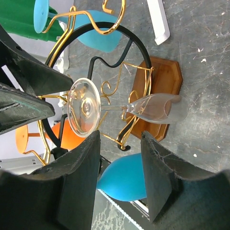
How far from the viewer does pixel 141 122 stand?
1.623 feet

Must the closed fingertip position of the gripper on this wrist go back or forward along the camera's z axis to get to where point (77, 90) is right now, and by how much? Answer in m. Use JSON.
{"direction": "forward", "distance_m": 0.080}

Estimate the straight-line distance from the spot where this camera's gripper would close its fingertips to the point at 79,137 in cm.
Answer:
32.1

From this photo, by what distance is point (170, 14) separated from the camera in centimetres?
43.2

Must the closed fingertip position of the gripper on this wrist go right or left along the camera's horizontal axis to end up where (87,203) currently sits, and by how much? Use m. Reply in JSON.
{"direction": "left", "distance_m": 0.018}

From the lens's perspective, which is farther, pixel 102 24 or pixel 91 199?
pixel 102 24

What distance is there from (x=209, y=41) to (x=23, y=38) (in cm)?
68.2

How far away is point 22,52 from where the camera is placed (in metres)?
0.229

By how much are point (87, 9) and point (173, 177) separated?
0.759 meters

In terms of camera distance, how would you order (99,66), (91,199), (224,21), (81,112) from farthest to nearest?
(99,66), (224,21), (81,112), (91,199)

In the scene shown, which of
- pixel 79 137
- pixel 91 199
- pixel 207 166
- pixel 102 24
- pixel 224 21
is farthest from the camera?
pixel 79 137

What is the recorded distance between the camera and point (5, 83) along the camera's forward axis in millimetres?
241

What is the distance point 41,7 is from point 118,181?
1.081 ft

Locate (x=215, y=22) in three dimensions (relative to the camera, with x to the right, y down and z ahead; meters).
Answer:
(0.197, -0.181, 0.357)

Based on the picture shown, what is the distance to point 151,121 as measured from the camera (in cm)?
31.2

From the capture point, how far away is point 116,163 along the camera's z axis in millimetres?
315

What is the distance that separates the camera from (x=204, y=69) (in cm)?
37.7

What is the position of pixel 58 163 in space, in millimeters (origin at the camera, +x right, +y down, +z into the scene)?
(-26, 22, 86)

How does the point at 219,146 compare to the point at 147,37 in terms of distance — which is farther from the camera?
the point at 147,37

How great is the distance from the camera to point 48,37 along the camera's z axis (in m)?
0.575

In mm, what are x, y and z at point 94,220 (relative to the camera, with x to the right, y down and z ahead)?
(-76, 396, 701)

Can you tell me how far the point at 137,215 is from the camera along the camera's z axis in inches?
21.02

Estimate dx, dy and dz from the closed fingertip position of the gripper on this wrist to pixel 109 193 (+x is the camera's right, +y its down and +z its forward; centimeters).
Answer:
(-1.3, 10.7, 14.5)

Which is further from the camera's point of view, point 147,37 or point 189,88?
point 147,37

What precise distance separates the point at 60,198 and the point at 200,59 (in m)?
0.407

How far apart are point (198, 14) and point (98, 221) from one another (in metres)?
0.712

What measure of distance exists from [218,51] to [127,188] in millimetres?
307
